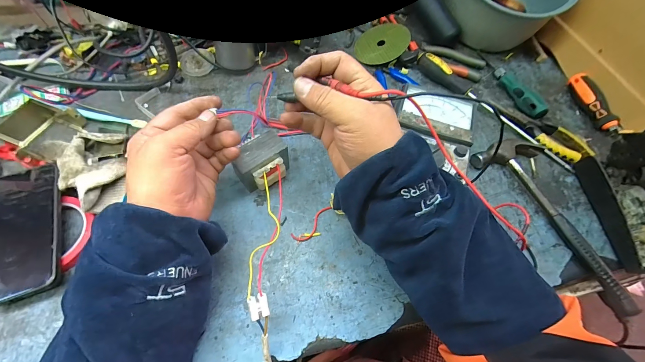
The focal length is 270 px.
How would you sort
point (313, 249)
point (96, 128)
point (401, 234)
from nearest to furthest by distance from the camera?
point (401, 234) → point (313, 249) → point (96, 128)

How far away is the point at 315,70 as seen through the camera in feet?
0.819

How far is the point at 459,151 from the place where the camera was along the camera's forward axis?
369 millimetres

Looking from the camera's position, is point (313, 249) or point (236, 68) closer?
point (313, 249)

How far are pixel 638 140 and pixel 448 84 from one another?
25.9cm

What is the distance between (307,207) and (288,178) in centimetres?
5.2

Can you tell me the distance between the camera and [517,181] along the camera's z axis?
1.307 feet

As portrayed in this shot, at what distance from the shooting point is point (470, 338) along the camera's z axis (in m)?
0.244

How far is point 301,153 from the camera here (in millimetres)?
410

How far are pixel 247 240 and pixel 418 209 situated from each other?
8.44 inches

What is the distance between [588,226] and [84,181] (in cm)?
65.6

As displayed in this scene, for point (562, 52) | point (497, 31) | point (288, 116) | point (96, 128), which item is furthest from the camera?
point (562, 52)

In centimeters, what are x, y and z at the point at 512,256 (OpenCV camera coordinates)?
(17.1, 6.8, 24.6)

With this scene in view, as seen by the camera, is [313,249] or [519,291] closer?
[519,291]

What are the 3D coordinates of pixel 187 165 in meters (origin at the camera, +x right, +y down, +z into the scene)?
(-0.123, -0.014, 0.249)

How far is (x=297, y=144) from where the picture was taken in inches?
16.43

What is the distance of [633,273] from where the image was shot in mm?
339

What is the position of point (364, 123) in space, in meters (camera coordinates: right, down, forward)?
(0.034, -0.047, 0.221)

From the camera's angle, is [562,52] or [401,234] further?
[562,52]

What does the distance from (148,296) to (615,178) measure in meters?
0.592

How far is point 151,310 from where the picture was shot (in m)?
0.214

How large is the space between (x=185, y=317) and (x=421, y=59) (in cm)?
51.4

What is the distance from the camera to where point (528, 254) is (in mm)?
349
